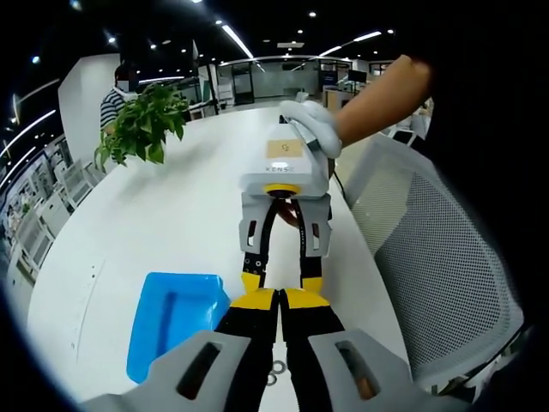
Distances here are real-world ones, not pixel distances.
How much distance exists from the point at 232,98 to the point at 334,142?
6419 mm

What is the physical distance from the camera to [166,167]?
62.8 cm

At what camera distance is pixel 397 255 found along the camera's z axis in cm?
25.8

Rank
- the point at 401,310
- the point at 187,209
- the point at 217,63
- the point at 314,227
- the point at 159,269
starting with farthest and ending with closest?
the point at 217,63 → the point at 187,209 → the point at 159,269 → the point at 401,310 → the point at 314,227

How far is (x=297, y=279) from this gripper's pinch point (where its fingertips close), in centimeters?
14.5

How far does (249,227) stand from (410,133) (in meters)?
2.267

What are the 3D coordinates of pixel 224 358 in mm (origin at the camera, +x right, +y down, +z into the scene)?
(-18, 50, 43)

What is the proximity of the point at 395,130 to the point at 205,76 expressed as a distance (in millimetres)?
2166

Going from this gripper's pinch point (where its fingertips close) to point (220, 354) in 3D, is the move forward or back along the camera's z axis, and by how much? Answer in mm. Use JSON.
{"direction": "back", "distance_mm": 71}

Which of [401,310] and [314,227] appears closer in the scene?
[314,227]

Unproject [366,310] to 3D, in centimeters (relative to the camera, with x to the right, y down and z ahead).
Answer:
(12.0, 14.0, 19.7)

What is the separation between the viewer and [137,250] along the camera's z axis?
0.982 feet

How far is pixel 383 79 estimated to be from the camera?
0.172m

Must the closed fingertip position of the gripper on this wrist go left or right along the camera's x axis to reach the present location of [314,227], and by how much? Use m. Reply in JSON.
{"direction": "right", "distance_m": 0.032}

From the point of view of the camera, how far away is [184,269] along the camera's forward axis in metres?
0.268

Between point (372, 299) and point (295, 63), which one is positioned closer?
point (372, 299)

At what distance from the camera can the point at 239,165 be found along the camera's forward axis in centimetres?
56.2

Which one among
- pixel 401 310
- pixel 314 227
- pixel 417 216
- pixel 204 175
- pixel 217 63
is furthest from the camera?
pixel 217 63

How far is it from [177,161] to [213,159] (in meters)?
0.181

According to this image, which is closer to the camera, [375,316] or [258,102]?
[375,316]

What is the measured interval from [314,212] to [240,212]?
0.753 feet

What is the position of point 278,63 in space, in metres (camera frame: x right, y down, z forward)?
(-0.009, -4.779, 4.621)

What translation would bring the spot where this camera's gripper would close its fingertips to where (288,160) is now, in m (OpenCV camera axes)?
(0.003, -0.090, 0.005)

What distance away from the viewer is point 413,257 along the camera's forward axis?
0.225m

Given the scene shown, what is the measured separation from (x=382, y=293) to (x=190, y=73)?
6102mm

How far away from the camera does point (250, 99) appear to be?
531.9 cm

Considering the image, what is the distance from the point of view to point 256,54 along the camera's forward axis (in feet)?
13.925
